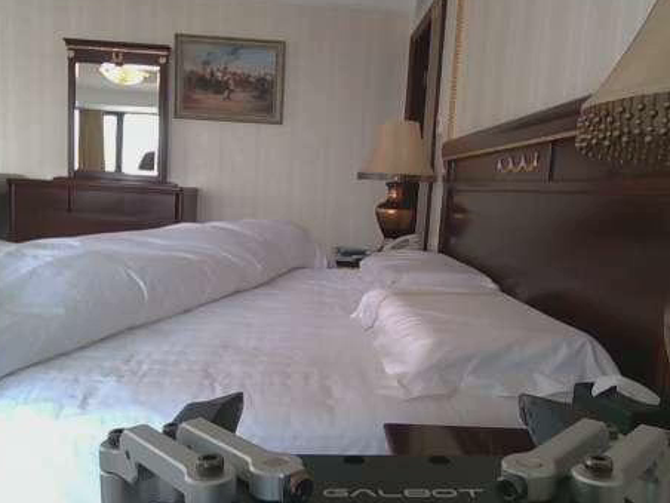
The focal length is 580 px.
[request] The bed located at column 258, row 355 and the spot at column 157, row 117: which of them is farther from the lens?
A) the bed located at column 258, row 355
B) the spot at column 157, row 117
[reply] B)
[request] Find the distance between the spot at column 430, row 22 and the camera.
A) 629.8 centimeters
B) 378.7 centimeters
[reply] B)
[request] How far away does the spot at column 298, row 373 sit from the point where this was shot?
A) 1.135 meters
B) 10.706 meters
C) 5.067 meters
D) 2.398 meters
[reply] A)
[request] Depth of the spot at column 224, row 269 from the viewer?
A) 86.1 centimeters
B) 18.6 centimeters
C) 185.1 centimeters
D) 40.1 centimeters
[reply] C)
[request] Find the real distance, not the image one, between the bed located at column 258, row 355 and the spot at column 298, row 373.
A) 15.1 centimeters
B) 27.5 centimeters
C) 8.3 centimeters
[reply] A)
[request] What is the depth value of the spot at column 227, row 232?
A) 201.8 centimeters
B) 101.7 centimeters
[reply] A)
